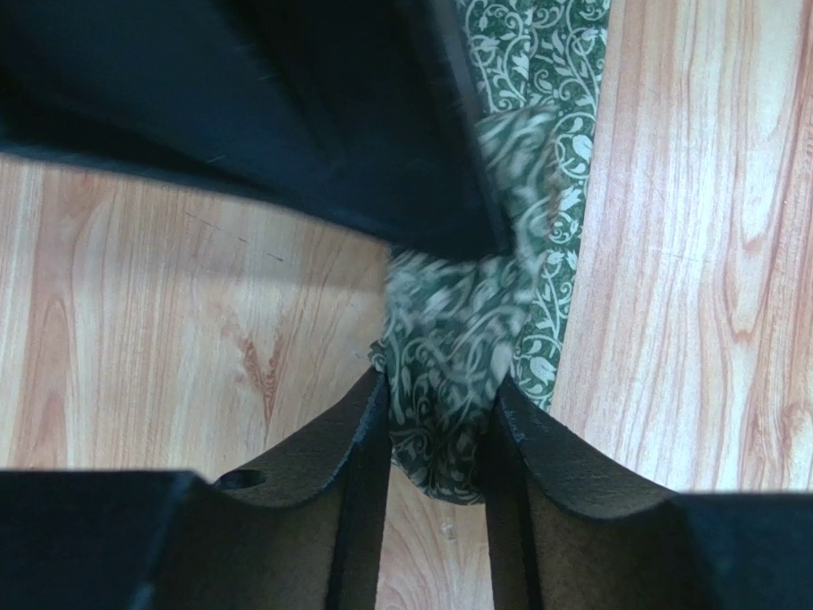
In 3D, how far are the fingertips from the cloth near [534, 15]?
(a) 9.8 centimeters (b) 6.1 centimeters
(a) 9.8 centimeters

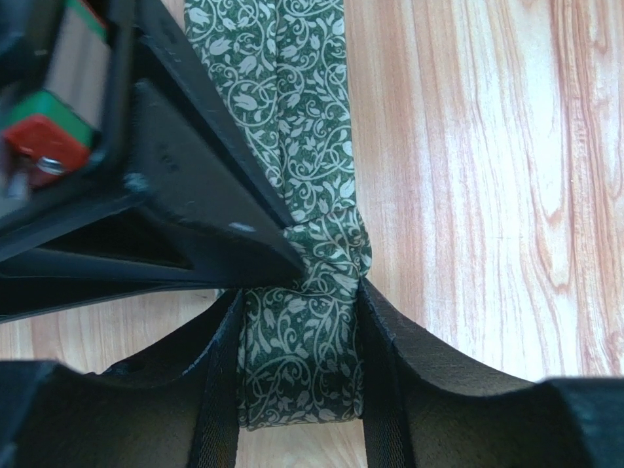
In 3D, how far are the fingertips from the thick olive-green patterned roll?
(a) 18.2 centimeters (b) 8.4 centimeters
(b) 8.4 centimeters

